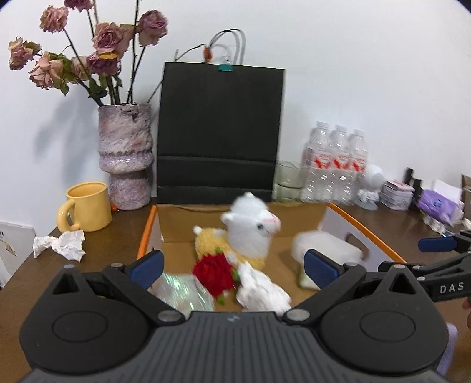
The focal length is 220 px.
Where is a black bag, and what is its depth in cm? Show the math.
Location: (218, 135)
Edges: (158, 131), (278, 140)
Span in pixels = √((278 - 158)² + (140 - 131)²) = 120 px
Real span ≈ 24.6 cm
Depth = focal length × real span / span in pixels = 220 × 24.6 / 120 = 45.1 cm
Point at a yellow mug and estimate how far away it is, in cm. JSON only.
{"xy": [87, 206], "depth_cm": 35.2}
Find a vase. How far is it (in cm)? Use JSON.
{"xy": [125, 145], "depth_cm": 40.4}
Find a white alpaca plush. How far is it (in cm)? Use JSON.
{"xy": [249, 221], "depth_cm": 25.5}
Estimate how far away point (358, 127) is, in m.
0.562
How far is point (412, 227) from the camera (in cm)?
48.1
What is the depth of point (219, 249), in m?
0.283
